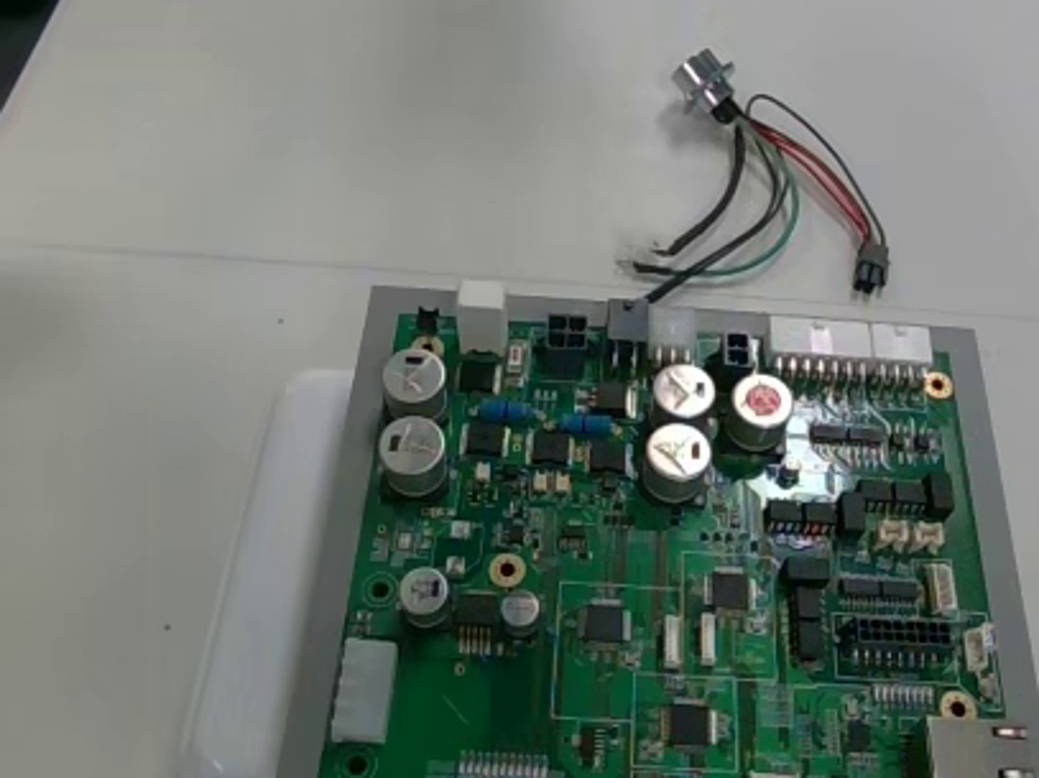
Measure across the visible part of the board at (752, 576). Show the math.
Physical size ≈ 17.0 cm
Opposite edges: (358, 548), (987, 593)
Size in pixels = sqrt((987 - 358)^2 + (593 - 548)^2) = 631 px
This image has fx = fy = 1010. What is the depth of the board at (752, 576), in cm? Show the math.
Depth = focal length * physical size / size in pixels = 1010 * 17.0 / 631 = 27.2 cm
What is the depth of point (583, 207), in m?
0.529
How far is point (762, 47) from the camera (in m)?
0.614
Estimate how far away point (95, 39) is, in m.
0.579
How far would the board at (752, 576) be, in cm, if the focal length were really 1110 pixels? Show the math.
Depth = focal length * physical size / size in pixels = 1110 * 17.0 / 631 = 29.9 cm
